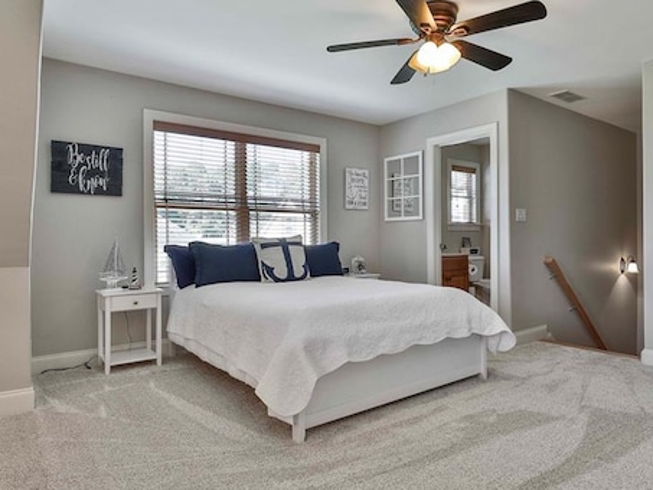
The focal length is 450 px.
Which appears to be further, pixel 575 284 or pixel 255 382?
pixel 575 284

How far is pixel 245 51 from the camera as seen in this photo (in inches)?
130

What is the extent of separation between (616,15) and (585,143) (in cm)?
264

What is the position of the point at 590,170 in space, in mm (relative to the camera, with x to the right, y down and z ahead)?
(3100, -874, 5082)

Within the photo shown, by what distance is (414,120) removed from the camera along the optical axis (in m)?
5.09

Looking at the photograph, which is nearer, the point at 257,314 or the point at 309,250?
the point at 257,314

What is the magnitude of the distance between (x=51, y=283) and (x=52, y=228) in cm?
42

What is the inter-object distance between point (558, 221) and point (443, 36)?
2.99m

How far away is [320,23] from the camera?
285 centimetres

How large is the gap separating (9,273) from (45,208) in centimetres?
90

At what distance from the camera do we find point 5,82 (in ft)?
6.93

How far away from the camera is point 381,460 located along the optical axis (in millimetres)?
2067

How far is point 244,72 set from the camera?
375 cm

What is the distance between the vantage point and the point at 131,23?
290 cm

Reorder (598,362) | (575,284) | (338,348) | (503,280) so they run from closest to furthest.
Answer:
(338,348), (598,362), (503,280), (575,284)

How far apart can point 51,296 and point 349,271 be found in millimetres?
2826

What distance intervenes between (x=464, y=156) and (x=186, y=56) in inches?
160

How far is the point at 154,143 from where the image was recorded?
4.00 metres

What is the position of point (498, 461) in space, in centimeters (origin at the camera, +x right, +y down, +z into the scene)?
(78, 99, 201)

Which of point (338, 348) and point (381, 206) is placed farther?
point (381, 206)

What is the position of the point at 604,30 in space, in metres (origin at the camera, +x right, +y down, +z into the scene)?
(1.88, -1.45, 2.91)

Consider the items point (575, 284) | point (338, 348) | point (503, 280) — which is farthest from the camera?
point (575, 284)

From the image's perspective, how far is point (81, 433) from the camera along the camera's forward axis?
243 centimetres
